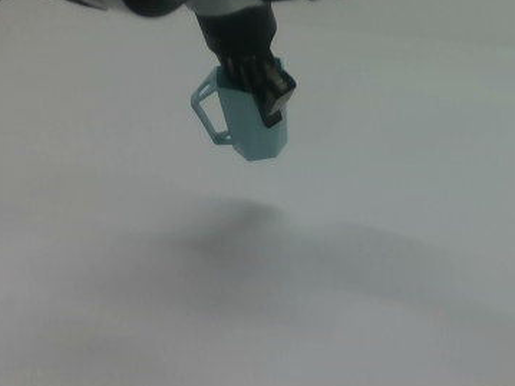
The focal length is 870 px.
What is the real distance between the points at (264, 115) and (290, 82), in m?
0.088
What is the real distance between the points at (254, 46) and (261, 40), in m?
0.009
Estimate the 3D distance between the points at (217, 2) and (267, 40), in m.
0.079
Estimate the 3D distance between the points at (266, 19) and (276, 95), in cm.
7.7
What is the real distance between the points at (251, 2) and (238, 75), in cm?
12.9
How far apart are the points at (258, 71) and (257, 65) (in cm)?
0.8
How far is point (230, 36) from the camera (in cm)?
84.4
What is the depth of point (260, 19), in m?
0.848
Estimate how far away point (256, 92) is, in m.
0.914
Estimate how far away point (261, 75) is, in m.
0.885
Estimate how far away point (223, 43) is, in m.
0.851
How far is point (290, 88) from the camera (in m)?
0.890
